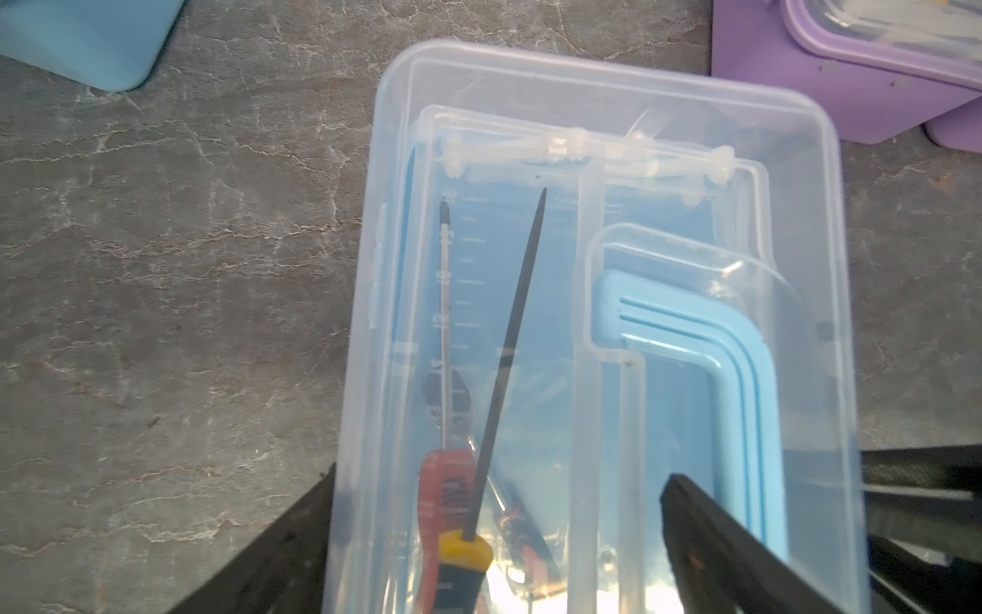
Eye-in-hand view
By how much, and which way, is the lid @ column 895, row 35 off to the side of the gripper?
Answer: Something like 0.202 m right.
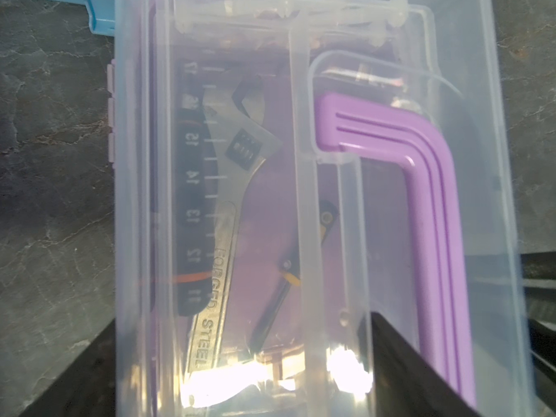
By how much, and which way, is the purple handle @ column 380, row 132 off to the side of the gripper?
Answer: Something like 0.043 m right.
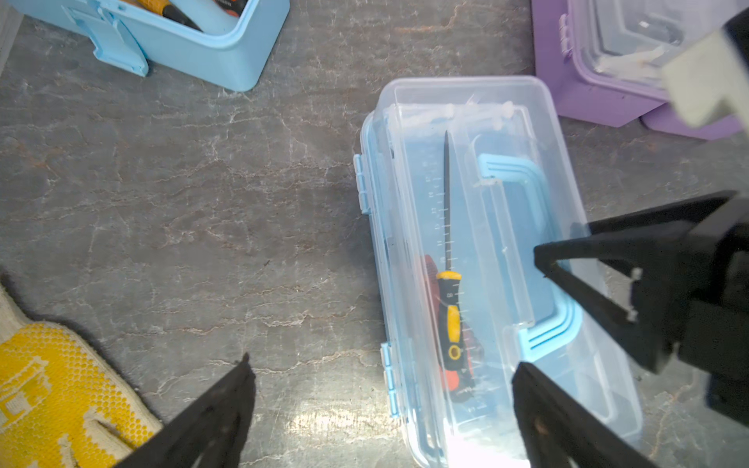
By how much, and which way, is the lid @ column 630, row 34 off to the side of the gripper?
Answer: Something like 0.273 m right.
